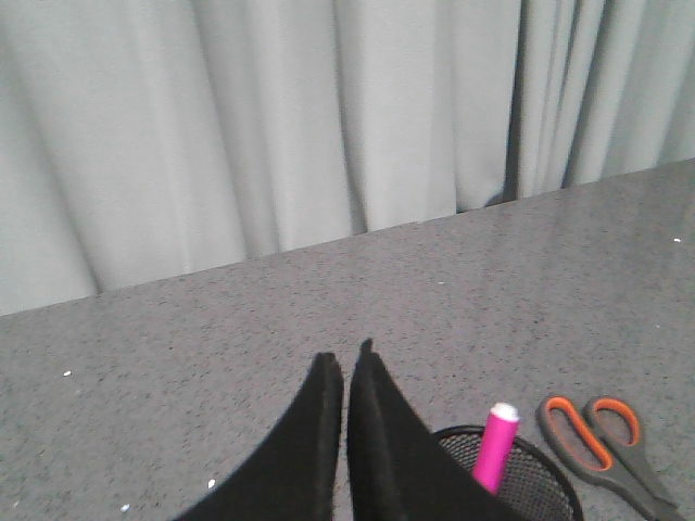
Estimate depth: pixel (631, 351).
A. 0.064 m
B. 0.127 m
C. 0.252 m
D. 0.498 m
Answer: D
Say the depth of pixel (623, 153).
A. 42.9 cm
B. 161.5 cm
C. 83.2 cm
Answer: C
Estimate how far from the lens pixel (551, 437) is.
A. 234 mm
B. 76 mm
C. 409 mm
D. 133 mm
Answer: C
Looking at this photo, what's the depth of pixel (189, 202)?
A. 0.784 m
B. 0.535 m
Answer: B
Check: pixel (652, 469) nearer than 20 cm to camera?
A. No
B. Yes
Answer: A
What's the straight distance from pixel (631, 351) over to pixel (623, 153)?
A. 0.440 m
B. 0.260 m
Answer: A
